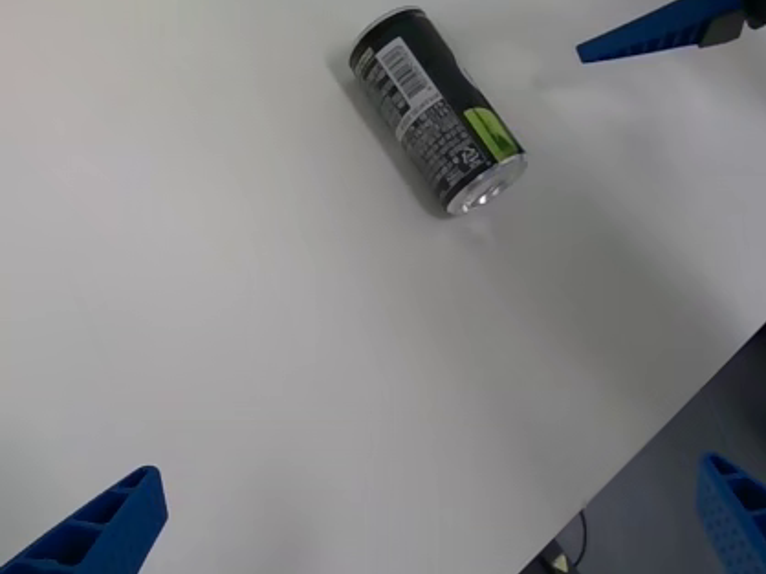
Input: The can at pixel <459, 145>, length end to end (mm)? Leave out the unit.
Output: 111
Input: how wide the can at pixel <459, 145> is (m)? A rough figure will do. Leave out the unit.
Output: 0.05
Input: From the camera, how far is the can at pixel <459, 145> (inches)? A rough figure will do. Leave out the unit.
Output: 14
